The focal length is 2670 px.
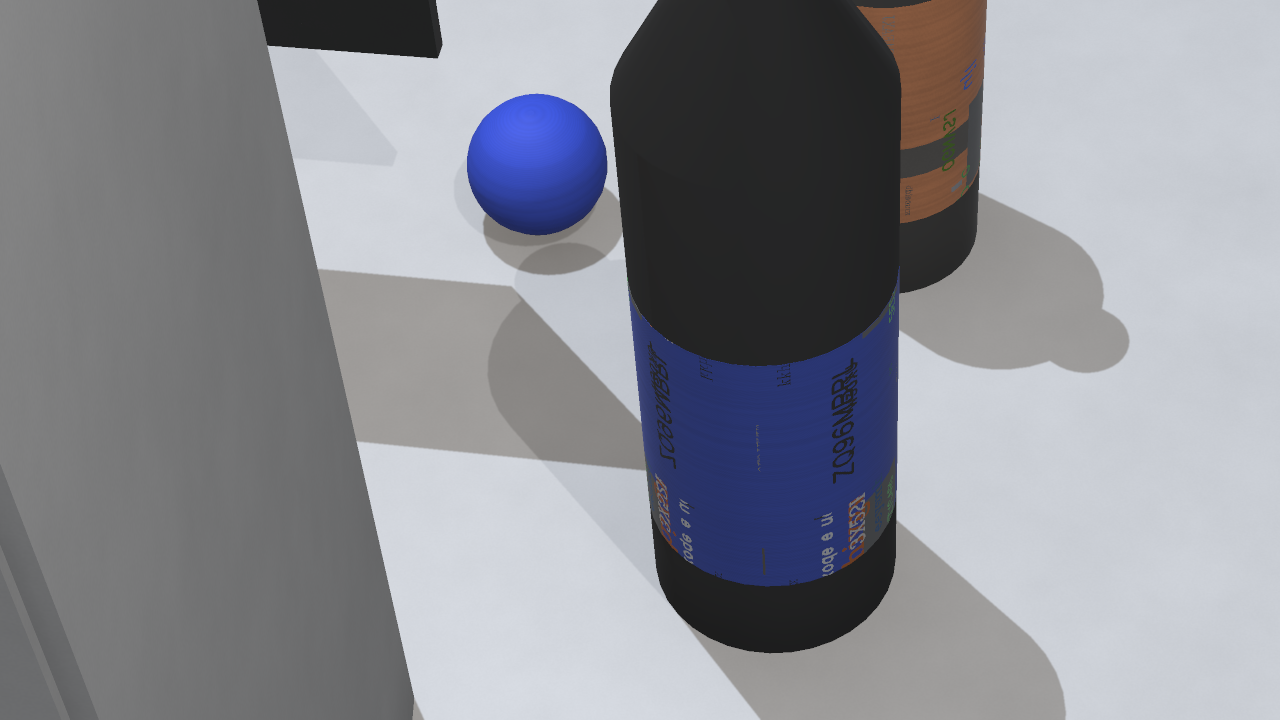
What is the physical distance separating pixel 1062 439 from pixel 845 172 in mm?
259

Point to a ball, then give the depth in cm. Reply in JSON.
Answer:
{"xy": [537, 164], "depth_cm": 105.4}

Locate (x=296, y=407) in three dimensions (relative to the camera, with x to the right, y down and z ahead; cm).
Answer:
(-9.5, 1.3, 74.2)

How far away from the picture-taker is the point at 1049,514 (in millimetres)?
984

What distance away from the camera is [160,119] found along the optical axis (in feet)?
1.943

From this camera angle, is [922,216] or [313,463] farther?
[922,216]

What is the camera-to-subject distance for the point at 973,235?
1.071 metres

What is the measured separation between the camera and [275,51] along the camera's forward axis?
1.182 metres

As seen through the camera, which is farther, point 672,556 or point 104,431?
point 672,556

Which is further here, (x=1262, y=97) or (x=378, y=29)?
(x=1262, y=97)

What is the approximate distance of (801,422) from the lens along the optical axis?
85.7 centimetres

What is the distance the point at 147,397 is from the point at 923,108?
1.567ft

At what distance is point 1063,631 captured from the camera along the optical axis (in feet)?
3.114

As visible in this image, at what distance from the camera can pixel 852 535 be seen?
2.999 ft

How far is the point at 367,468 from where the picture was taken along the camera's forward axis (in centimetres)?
102.0

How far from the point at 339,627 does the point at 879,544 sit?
0.725 feet

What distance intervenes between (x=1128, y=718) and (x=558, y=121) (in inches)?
12.88

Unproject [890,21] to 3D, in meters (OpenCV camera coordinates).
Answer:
(0.089, -0.121, 0.954)
